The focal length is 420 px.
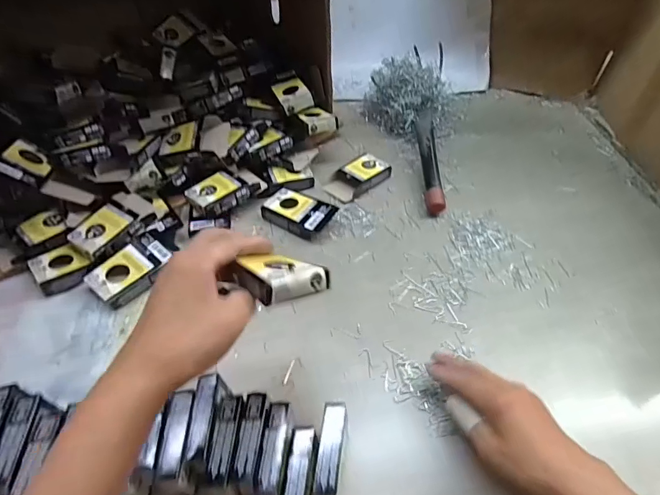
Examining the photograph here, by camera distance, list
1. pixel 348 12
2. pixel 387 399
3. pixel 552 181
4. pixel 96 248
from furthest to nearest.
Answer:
pixel 348 12 → pixel 552 181 → pixel 96 248 → pixel 387 399

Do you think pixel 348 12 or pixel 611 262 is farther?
pixel 348 12

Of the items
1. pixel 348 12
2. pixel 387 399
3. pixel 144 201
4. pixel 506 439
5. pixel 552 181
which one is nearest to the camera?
pixel 506 439

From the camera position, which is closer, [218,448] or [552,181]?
[218,448]

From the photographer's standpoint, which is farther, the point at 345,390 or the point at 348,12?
the point at 348,12

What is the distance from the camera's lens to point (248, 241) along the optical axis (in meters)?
0.33

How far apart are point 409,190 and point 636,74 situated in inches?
17.91

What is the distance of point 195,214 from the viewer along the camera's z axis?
593 millimetres

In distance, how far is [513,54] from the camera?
0.83 metres

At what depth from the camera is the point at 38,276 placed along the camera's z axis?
51.5cm

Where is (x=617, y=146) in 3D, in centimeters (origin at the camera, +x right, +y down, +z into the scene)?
(51.4, -18.1, 71.3)

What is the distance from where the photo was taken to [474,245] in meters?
0.55

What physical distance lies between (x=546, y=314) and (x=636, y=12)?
0.61 m

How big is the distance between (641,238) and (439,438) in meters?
0.43

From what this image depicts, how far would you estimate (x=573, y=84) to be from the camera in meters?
0.84

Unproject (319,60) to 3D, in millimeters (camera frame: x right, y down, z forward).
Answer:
(-15, -289, 652)

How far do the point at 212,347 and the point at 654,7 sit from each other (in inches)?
33.81

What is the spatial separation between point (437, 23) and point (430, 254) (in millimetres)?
564

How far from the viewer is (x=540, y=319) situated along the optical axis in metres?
0.48

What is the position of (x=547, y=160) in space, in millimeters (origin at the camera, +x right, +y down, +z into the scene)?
(373, -149, 692)

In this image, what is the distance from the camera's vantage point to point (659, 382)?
422 mm

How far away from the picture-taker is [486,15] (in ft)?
2.65

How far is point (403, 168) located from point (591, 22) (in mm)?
476
